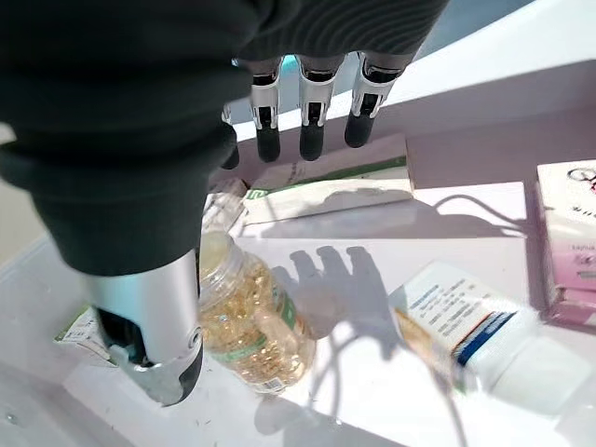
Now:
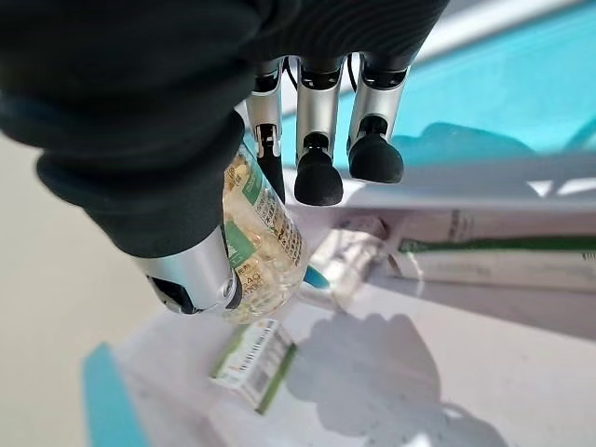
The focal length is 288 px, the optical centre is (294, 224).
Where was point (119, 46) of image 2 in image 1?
on the gripper
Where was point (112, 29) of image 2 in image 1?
on the gripper
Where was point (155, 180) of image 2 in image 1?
on the gripper
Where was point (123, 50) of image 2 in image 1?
on the gripper
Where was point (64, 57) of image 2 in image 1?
on the gripper
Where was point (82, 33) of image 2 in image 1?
on the gripper
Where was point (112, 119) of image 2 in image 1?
on the gripper
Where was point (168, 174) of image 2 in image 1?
on the gripper
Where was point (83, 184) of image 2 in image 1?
on the gripper
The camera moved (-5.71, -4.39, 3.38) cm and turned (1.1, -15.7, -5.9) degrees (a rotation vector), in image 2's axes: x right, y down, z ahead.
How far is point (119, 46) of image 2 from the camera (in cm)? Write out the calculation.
Same point in image 1: it moves with the camera, so can't triangulate
Depth ≈ 3.3 cm
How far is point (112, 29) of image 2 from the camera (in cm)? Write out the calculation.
Same point in image 1: it moves with the camera, so can't triangulate
Depth ≈ 3.2 cm
